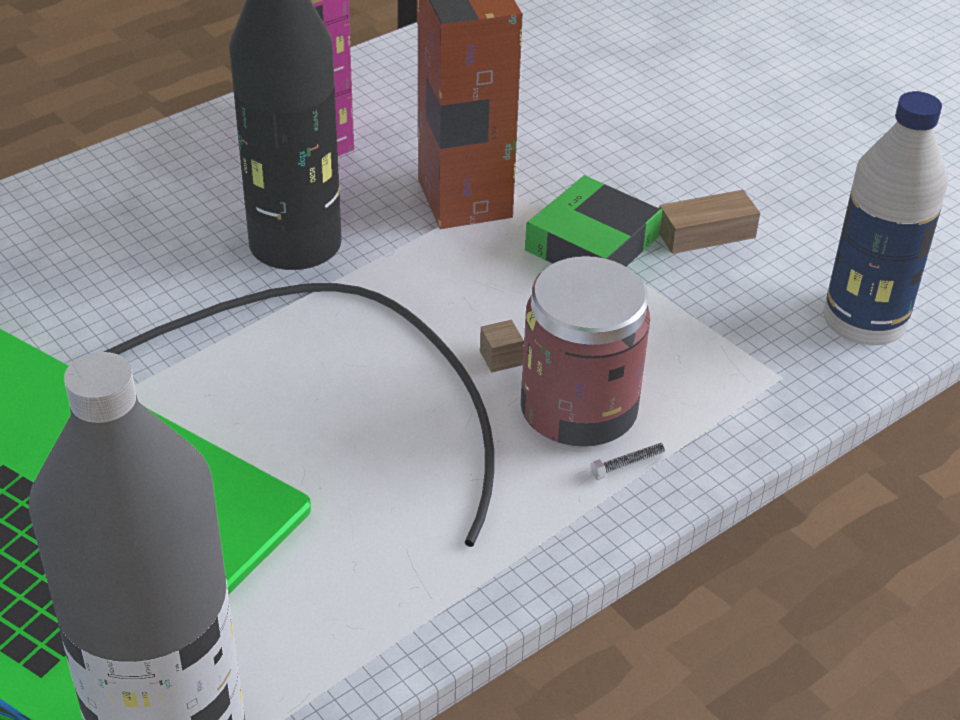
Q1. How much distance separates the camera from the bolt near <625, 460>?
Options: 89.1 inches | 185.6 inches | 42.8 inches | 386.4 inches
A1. 42.8 inches

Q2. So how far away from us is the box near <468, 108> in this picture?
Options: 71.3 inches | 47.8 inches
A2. 47.8 inches

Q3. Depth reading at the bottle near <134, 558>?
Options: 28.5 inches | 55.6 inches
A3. 28.5 inches

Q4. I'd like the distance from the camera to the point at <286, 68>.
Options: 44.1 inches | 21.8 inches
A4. 44.1 inches

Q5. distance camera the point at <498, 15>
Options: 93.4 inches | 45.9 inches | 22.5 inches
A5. 45.9 inches

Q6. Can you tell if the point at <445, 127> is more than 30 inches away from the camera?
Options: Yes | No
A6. Yes

